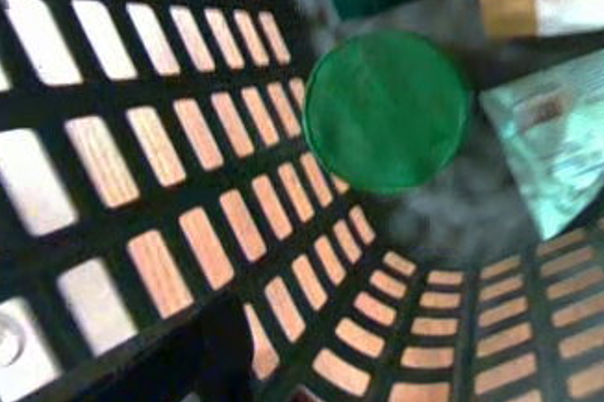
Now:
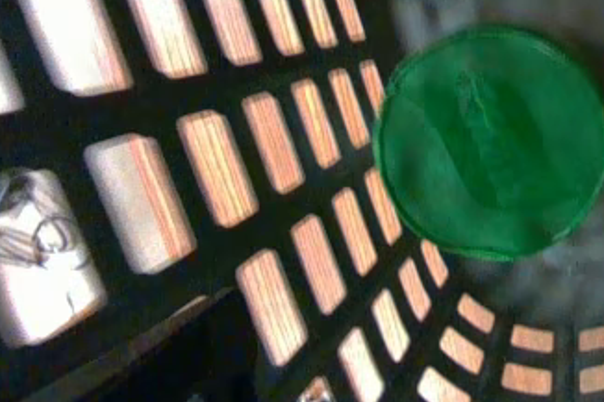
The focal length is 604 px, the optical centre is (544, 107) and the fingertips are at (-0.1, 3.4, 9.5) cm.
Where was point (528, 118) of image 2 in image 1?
[407, 87]
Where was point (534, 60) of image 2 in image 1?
[409, 50]
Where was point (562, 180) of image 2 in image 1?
[435, 127]
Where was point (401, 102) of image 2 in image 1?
[317, 90]
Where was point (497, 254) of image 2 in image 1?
[396, 187]
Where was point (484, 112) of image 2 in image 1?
[376, 88]
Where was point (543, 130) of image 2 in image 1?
[417, 92]
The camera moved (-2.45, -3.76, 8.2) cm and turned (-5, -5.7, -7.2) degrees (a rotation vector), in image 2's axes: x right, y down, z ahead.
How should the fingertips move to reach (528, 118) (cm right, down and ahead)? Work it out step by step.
Same point in image 1: (407, 87)
Lens distortion: small
With the camera's turn undone = (407, 87) rotated by (5, 5.7, 7.2) degrees = (475, 22)
Disparity in y = 22 - 118 = -96 px
Pixels from centre = 22 - 107 = -85 px
Depth = (focal length * move down - pixels from centre * move ahead) / disparity = (604 * (-3.76) - (-85) * 8.2) / (-96) = (-2271.04 - (-697)) / (-96) = -1574.04 / (-96) = 16.4 cm
Right of the camera = (x - centre x) * depth / focal length = (528 - 544) * 16.4 / 604 = -0.4 cm
Down from the camera = (y - centre y) * depth / focal length = (118 - 107) * 16.4 / 604 = 0.3 cm
From the fingertips = (right, down, depth) - fingertips = (-0.4, 0.3, 16.4) - (-0.1, 3.4, 9.5) = (-0.3, -3.1, 6.9) cm
Would closing now pinch that exact spot? no
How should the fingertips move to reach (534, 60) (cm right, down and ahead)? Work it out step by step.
Same point in image 1: (409, 50)
Lens distortion: small
With the camera's turn undone = (409, 50) rotated by (5, 5.7, 7.2) degrees = (481, -15)
Disparity in y = -15 - 60 = -75 px
Pixels from centre = -15 - 107 = -122 px
Depth = (focal length * move down - pixels from centre * move ahead) / disparity = (604 * (-3.76) - (-122) * 8.2) / (-75) = (-2271.04 - (-1000.4)) / (-75) = -1270.64 / (-75) = 16.9 cm
Right of the camera = (x - centre x) * depth / focal length = (534 - 544) * 16.9 / 604 = -0.3 cm
Down from the camera = (y - centre y) * depth / focal length = (60 - 107) * 16.9 / 604 = -1.3 cm
From the fingertips = (right, down, depth) - fingertips = (-0.3, -1.3, 16.9) - (-0.1, 3.4, 9.5) = (-0.2, -4.7, 7.4) cm
Would closing now pinch that exact spot? no
